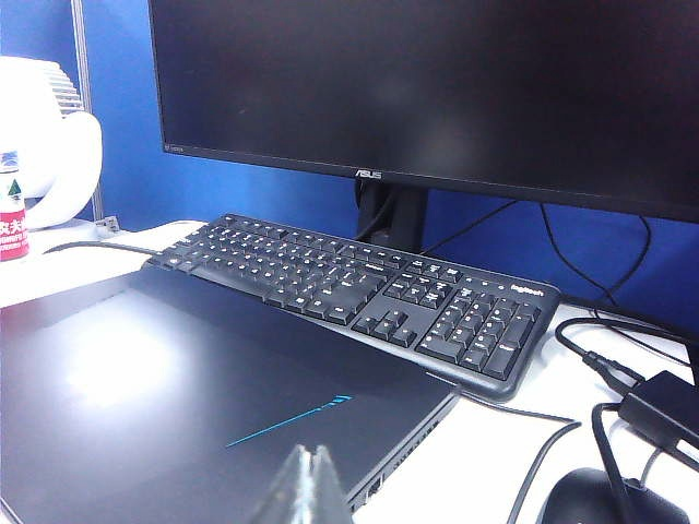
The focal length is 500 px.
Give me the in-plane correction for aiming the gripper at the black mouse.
116 millimeters to the right; 142 millimeters down.
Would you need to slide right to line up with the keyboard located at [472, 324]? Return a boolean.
True
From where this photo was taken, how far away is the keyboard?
About 430 millimeters.
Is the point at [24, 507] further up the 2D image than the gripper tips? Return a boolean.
False.
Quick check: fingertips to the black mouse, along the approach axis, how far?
About 85 millimeters.
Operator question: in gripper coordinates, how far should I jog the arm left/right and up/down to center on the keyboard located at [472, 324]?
104 millimeters to the right; 190 millimeters down.
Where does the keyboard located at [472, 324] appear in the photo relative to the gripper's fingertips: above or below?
Above.
